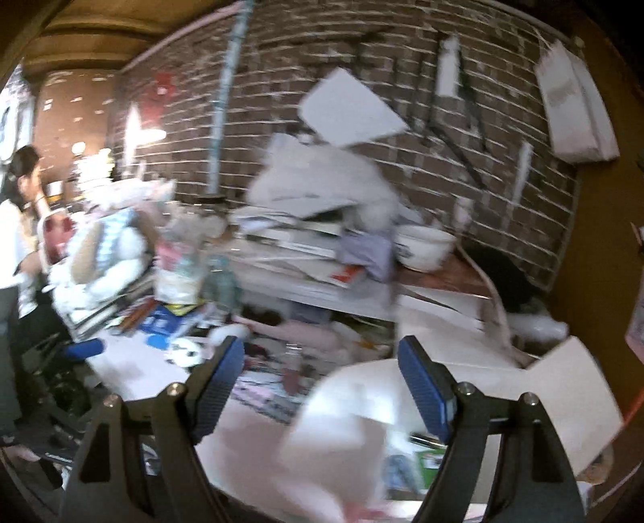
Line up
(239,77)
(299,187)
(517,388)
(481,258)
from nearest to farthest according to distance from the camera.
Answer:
(517,388) < (481,258) < (299,187) < (239,77)

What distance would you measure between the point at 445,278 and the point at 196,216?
65.0cm

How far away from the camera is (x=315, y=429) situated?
153 millimetres

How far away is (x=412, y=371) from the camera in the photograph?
9.2cm

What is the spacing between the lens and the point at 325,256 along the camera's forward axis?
1.495 ft

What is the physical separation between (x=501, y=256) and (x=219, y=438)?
0.561m

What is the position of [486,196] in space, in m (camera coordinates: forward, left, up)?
(0.541, -0.451, 0.210)

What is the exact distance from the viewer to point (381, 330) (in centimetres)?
43.9

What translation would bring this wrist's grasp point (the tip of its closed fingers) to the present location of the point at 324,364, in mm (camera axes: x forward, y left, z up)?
(251, -4, -112)

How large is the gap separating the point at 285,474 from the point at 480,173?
755mm

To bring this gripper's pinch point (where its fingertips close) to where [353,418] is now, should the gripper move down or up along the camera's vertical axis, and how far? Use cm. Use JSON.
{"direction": "down", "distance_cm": 7.1}

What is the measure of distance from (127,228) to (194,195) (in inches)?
25.31

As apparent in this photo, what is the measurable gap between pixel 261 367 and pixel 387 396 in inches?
9.45

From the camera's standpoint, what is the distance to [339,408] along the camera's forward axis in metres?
0.172

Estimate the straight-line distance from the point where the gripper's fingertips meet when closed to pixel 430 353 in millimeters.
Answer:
141

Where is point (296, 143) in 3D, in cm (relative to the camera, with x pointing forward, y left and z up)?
(64.0, 7.2, 37.2)

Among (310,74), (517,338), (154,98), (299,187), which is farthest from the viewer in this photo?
(154,98)

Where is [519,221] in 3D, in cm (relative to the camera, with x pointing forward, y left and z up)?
(52.0, -55.8, 14.6)

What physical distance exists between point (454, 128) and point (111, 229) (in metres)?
0.822

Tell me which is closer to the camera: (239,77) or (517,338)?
(517,338)

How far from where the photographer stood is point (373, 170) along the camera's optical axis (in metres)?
0.528

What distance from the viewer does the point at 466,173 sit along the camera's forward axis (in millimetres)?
544

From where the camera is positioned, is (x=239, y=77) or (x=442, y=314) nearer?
(x=442, y=314)

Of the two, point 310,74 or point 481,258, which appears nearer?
point 481,258

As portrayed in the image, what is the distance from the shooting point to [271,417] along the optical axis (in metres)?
0.280

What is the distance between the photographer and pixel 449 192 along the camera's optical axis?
0.579m

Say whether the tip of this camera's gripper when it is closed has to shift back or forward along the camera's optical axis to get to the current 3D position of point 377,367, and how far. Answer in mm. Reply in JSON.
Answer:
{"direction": "forward", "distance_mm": 80}
